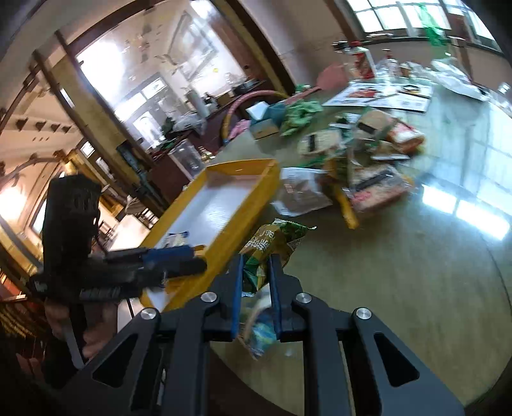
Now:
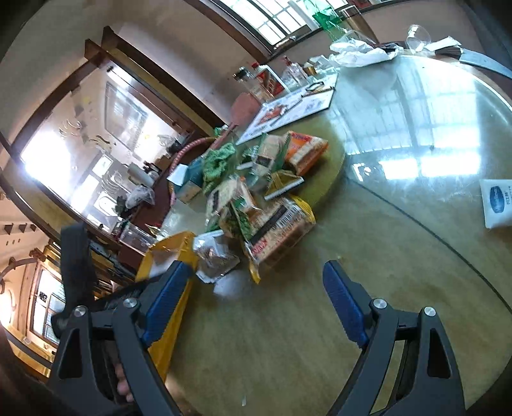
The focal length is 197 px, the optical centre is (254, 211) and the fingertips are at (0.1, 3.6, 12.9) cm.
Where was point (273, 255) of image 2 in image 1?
[376, 207]
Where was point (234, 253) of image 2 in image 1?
[326, 196]
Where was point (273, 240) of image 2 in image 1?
[377, 194]
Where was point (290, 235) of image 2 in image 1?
[395, 196]
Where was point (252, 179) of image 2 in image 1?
[344, 140]
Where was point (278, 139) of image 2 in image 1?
[387, 116]
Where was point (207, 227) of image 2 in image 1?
[299, 162]
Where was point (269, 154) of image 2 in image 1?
[374, 124]
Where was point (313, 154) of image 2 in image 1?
[414, 141]
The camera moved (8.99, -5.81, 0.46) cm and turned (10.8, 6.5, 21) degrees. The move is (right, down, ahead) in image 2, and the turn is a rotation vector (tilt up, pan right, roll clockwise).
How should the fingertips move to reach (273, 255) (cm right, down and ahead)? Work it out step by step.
In image 1: (376, 207)
Lens distortion: too large to triangulate
Estimated depth ≈ 20.2 cm
Right of the camera = (x - centre x) · depth / focal length = (273 - 254) · 20.2 / 197 = 1.9 cm
Down from the camera = (y - centre y) · depth / focal length = (255 - 211) · 20.2 / 197 = 4.5 cm
Offset = (right, down, depth) - fingertips = (1.9, 4.5, 20.2) - (0.1, 3.6, 12.9) = (1.8, 0.9, 7.3) cm
Is that point where the fingertips would close? no
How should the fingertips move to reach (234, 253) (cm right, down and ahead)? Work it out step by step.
In image 1: (326, 196)
Lens distortion: small
With the camera's turn undone = (326, 196) rotated by (-10.8, -6.5, -21) degrees = (298, 212)
Parallax in x = 298 - 234 = 64 px
Pixels from centre = 298 - 254 = 44 px
Depth = (focal length · move right - pixels from centre · move ahead) / parallax = (197 · 8.99 - 44 · 0.46) / 64 = (1771.03 - 20.24) / 64 = 1750.79 / 64 = 27.4 cm
Right of the camera ≈ -2.7 cm
Down from the camera ≈ 6.0 cm
Offset = (right, down, depth) - fingertips = (-2.7, 6.0, 27.4) - (0.1, 3.6, 12.9) = (-2.8, 2.4, 14.5) cm
Is that point where the fingertips would close? no
